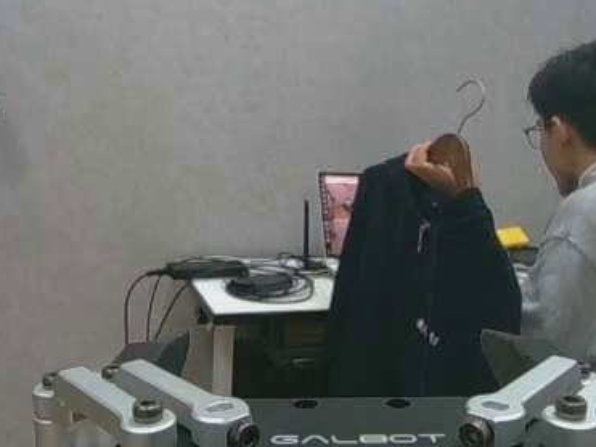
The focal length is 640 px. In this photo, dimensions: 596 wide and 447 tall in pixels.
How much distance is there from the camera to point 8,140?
1521 mm

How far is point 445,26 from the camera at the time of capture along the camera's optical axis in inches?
72.92

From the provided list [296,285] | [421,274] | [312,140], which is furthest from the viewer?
[312,140]

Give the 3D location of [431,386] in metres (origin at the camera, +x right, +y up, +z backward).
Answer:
(0.200, -0.244, -0.955)

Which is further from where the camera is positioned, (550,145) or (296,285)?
(296,285)

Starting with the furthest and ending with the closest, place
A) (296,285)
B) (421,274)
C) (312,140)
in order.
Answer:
(312,140) → (296,285) → (421,274)

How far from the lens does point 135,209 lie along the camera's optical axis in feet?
5.385

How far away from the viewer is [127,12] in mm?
1563

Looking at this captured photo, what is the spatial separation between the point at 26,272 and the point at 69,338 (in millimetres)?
202

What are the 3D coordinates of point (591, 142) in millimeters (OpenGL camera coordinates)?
(474, 131, -1009)

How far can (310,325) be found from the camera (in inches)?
52.24

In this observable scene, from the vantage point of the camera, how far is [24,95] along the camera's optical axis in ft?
4.978

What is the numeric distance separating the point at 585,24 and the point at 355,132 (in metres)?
0.837

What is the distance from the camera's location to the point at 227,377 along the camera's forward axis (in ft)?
4.978

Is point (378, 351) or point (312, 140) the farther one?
point (312, 140)

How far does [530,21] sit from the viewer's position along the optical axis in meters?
1.946

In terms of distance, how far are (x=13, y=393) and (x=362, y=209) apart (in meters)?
1.061

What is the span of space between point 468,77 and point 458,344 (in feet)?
3.870

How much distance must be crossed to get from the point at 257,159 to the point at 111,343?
0.617 metres

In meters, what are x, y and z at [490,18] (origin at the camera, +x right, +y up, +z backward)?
(0.587, 0.624, -1.897)

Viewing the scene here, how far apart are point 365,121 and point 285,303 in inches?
28.33

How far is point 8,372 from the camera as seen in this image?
160.1 centimetres
